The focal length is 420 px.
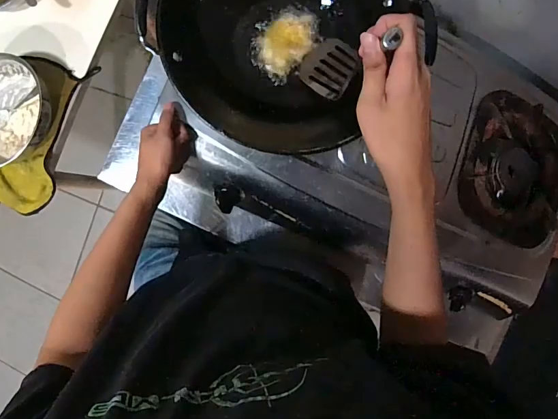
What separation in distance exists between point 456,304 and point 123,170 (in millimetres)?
608

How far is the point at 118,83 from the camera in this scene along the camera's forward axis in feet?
4.62

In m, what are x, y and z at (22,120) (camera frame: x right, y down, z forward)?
(-0.470, -0.165, 0.659)

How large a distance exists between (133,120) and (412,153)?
51.0 centimetres

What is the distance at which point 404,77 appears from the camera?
1.014ft

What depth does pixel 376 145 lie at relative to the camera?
0.34 metres

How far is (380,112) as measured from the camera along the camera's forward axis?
12.75 inches

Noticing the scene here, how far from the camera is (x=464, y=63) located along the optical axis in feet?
1.97

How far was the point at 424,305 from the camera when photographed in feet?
1.28

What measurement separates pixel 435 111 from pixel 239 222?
36.5 cm

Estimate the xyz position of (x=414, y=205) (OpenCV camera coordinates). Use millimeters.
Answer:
(119, -2, 354)

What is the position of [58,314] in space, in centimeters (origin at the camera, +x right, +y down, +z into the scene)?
(-22.5, 11.5, 38.7)

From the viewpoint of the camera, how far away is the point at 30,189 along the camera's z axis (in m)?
0.69

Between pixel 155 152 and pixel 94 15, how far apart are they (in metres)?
0.40

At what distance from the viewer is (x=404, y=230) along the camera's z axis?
14.35 inches

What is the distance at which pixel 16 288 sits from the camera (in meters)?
1.44

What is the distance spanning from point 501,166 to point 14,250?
1638 mm
